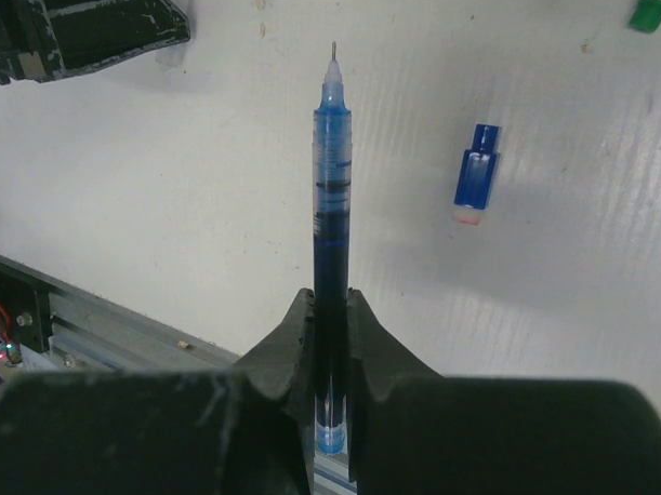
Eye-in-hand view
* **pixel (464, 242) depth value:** 18.7 cm
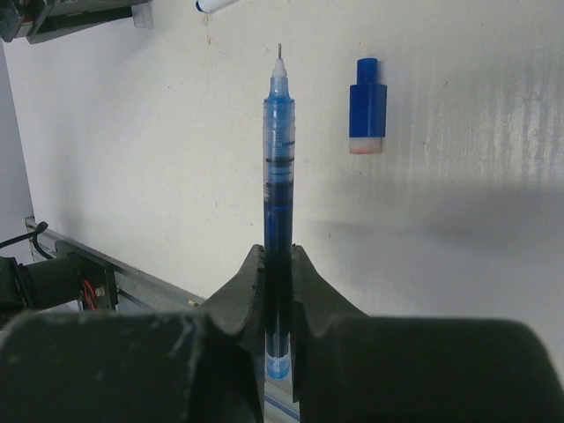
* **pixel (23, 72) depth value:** 51.6 cm
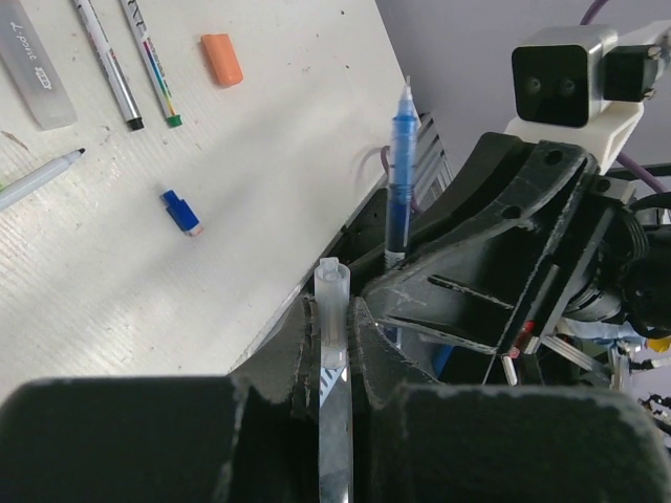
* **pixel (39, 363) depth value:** 25.7 cm
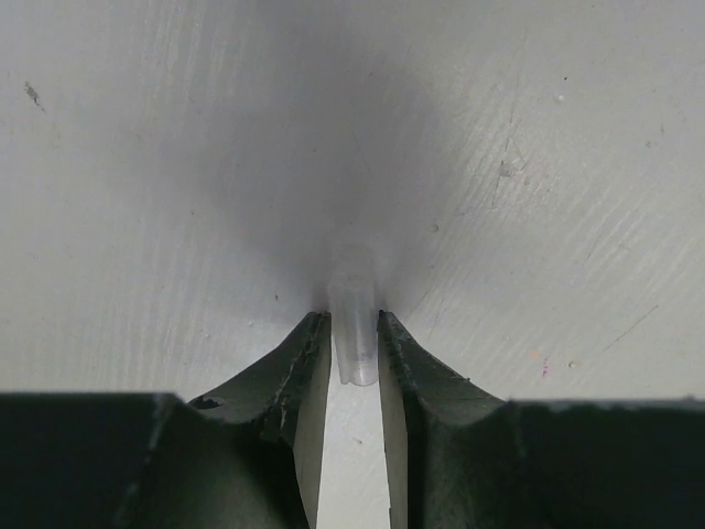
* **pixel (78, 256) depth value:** 14.0 cm
